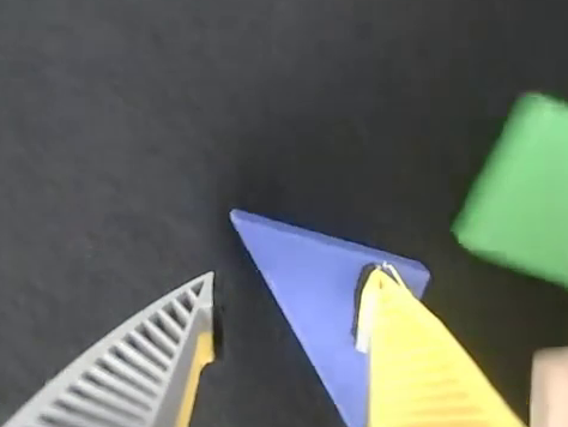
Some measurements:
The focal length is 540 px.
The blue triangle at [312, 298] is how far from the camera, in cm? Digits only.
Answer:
11.8
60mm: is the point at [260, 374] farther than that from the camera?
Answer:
Yes.
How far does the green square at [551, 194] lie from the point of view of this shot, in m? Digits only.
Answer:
0.111
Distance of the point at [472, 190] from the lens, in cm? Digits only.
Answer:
11.5
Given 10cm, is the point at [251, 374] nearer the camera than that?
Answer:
No.
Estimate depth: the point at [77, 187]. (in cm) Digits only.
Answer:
11.0
